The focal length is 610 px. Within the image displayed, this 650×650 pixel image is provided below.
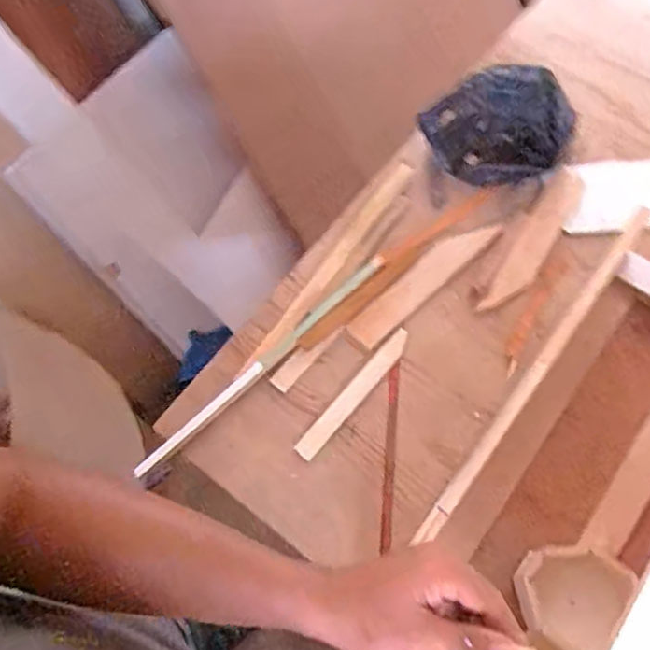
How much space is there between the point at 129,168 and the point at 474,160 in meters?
0.85

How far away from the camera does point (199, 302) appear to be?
1.64m

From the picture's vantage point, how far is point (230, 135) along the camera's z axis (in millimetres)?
1398

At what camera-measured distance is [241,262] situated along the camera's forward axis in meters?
1.62

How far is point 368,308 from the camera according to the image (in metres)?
0.84

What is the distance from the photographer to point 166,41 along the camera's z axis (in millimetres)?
1187

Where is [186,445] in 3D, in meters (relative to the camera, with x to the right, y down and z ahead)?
(-0.177, 0.153, 0.771)

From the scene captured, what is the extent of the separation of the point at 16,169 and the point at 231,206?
494 millimetres

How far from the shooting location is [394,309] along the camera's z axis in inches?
33.15

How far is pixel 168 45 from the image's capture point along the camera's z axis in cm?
119.4

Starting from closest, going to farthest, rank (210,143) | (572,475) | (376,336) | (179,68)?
(572,475) → (376,336) → (179,68) → (210,143)

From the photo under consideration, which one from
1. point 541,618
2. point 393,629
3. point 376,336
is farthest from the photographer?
point 376,336

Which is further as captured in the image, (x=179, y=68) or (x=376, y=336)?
(x=179, y=68)

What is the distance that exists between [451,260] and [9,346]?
0.95m

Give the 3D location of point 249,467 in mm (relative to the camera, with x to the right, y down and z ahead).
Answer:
(-95, 180, 765)

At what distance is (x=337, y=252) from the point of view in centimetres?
87.0

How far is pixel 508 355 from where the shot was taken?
2.663ft

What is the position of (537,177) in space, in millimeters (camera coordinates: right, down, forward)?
(315, -218, 903)

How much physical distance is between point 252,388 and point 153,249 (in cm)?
87.0

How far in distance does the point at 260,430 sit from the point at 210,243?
887 millimetres

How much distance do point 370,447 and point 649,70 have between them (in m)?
0.78

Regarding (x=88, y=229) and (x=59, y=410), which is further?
(x=88, y=229)

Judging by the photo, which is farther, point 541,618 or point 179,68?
point 179,68
